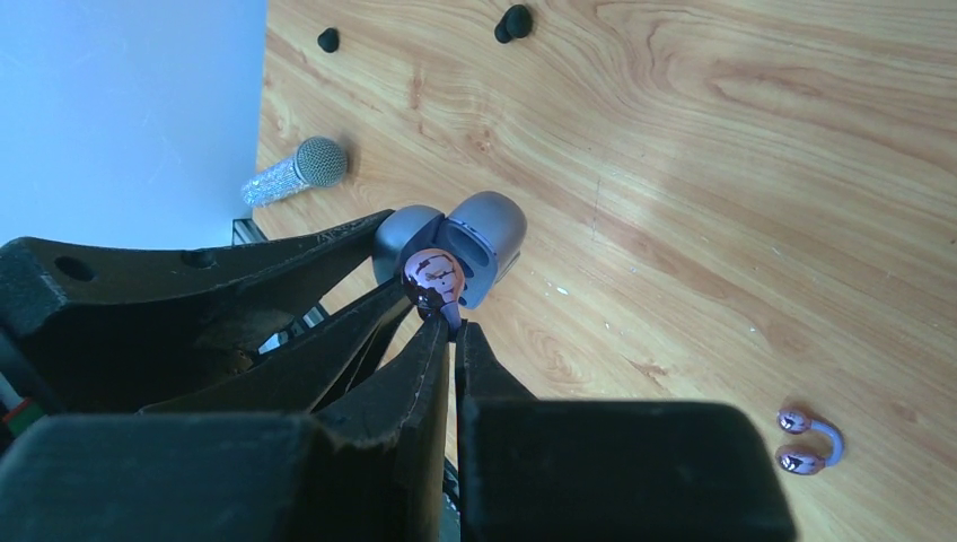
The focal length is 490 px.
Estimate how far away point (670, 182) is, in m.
0.259
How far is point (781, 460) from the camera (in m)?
0.226
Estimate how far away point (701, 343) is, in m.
0.258
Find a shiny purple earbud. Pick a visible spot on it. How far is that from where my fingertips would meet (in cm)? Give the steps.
Where the fingertips would meet: pixel (454, 327), depth ≈ 14.9 cm
Shiny purple earbud: pixel (433, 276), depth ≈ 13.8 cm
Ahead = object depth - fingertip depth = 13.8 - 14.9 = -1.1 cm
Right of the fingertips ≈ -0.5 cm
Down from the fingertips ≈ -1.6 cm
Distance = √(ahead² + right² + down²) = √((-1.1)² + (-0.5)² + (-1.6)²) = 2.0 cm
